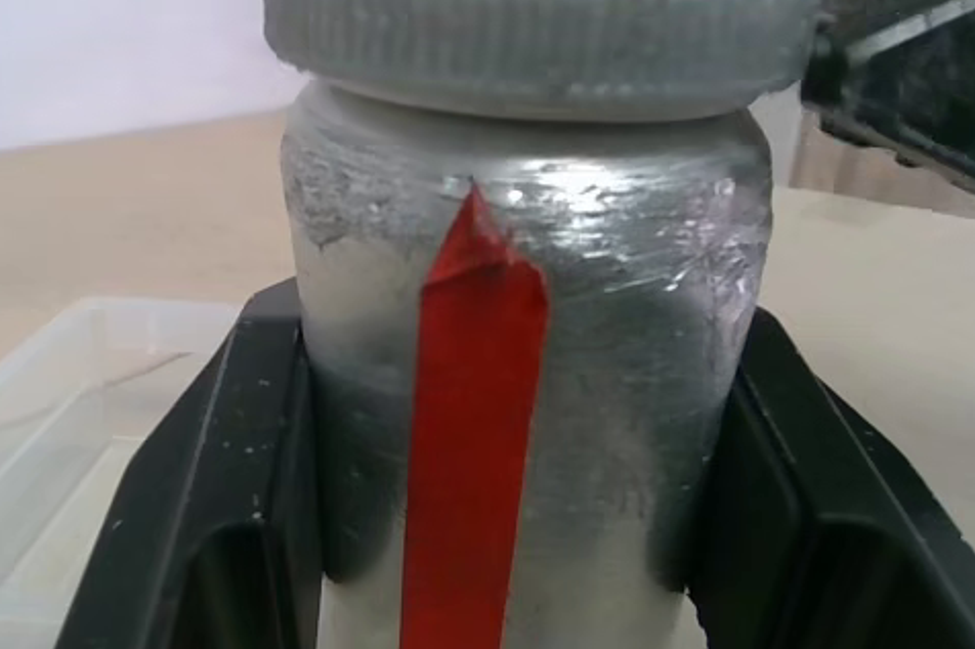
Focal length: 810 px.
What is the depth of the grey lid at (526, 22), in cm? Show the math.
Actual size ≈ 4.1 cm
Edge pixels: (265, 12), (811, 33)
Size in the image = √((811 − 265)² + (33 − 12)²) = 546 px
Distance from the camera = focal length × actual size / size in the image = 810 × 4.1 / 546 = 6.1 cm
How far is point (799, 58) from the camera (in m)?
0.060
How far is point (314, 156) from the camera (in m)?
0.066
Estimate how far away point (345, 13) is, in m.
0.059
